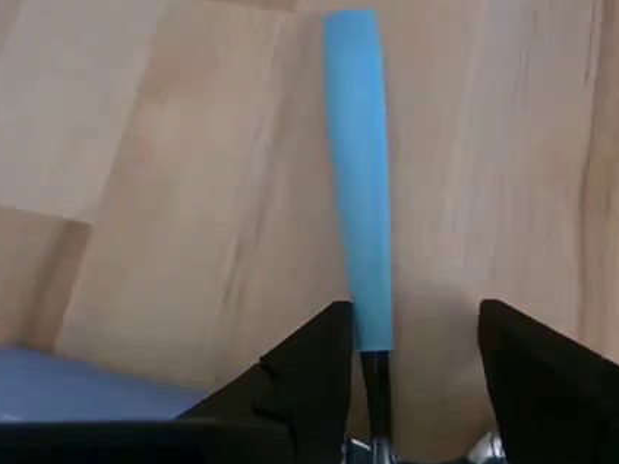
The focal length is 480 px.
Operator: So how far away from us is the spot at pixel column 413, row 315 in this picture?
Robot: 10.8 cm
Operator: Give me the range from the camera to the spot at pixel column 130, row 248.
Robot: 12.6 cm
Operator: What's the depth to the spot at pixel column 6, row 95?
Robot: 14.4 cm
